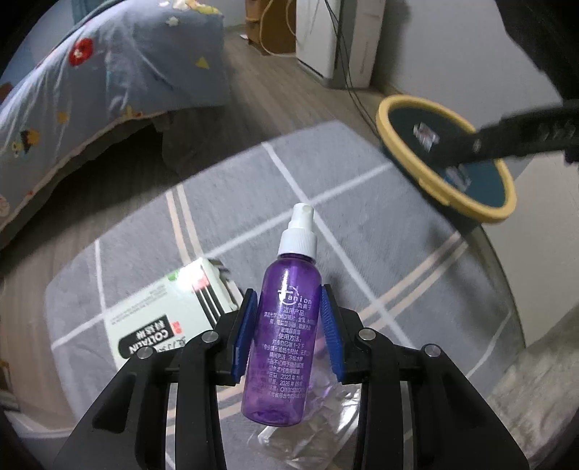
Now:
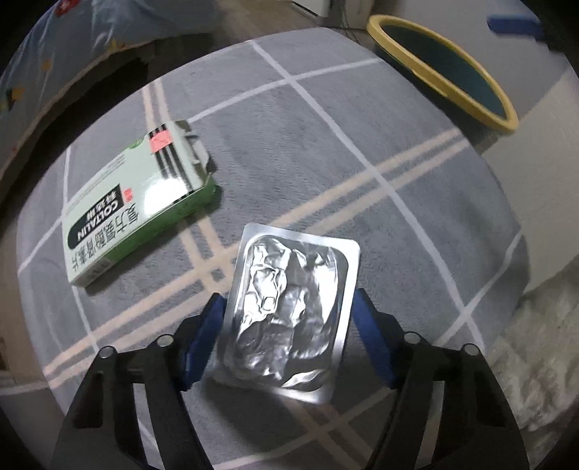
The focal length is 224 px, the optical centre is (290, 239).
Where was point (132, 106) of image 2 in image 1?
[158, 215]
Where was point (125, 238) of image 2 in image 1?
hidden
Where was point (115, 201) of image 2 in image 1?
[164, 330]
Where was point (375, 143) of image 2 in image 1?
[381, 274]
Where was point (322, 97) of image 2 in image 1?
[336, 226]
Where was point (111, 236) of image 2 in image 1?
hidden
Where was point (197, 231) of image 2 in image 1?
hidden
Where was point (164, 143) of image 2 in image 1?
[203, 283]
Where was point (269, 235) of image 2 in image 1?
hidden
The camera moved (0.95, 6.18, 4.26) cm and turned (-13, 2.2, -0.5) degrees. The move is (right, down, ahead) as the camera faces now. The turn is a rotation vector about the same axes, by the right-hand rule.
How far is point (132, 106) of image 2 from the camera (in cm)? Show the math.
Same point in image 1: (158, 215)
Lens distortion: too large to triangulate
Depth ≈ 15.5 cm
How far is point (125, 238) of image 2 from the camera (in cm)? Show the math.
Same point in image 1: hidden, so can't triangulate
Depth ≈ 10.8 cm
